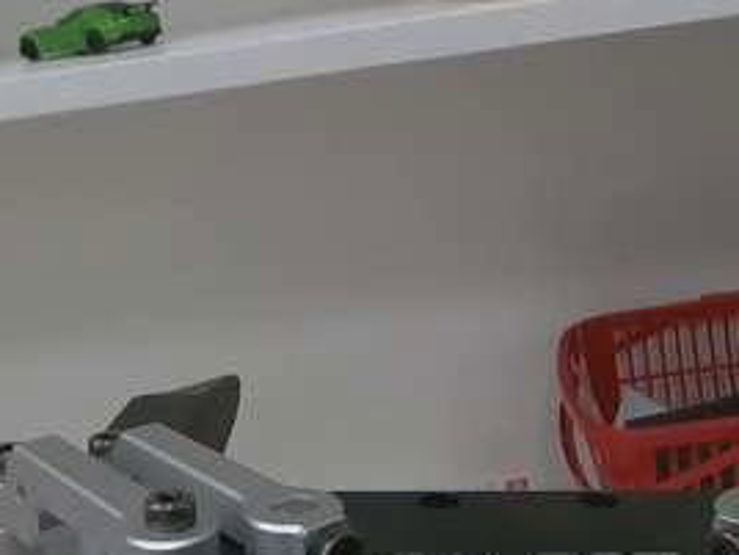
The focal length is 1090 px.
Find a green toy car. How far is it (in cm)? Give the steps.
Pixel: (89, 28)
Edge pixels: (24, 37), (161, 20)
Apparent span = √((161 − 24)² + (37 − 20)²) = 138 px
Physical span ≈ 7.4 cm
Distance = focal length × physical span / apparent span = 1090 × 7.4 / 138 = 58.4 cm
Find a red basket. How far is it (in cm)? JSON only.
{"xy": [685, 354], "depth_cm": 73.1}
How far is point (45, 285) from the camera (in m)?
0.745
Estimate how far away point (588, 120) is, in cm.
71.2
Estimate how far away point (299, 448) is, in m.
0.763
